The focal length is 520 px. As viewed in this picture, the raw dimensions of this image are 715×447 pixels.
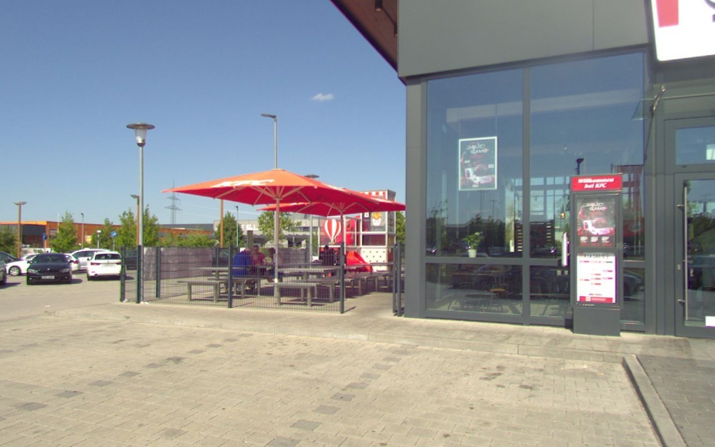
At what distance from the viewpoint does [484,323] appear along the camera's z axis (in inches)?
335

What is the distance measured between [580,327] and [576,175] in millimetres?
2135

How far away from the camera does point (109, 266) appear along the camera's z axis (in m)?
24.7

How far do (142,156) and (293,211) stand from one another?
672 cm

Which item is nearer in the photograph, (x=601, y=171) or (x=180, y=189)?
(x=601, y=171)

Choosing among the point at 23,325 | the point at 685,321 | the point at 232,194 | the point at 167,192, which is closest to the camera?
the point at 685,321

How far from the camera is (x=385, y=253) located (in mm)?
22586

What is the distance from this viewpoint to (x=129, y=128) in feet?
38.6

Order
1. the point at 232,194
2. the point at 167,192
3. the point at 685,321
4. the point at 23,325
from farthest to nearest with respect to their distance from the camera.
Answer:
the point at 232,194
the point at 167,192
the point at 23,325
the point at 685,321

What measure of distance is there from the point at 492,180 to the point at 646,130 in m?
2.18

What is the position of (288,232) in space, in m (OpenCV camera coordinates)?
(-5.30, 0.63, 39.25)

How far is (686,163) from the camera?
7755 mm

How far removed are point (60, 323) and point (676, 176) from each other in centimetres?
1021

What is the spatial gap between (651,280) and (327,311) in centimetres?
525

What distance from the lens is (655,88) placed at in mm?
7919

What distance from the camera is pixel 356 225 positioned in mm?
22473

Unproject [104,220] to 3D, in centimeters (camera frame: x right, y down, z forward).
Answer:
(-3513, -39, 6967)

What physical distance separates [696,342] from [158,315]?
837cm

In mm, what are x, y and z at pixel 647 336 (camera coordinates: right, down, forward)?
(3938, 1506, 7529)

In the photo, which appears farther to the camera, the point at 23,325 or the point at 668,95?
the point at 23,325

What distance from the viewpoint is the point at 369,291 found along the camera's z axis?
50.5 ft

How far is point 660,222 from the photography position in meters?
7.87

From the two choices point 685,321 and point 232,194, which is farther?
point 232,194
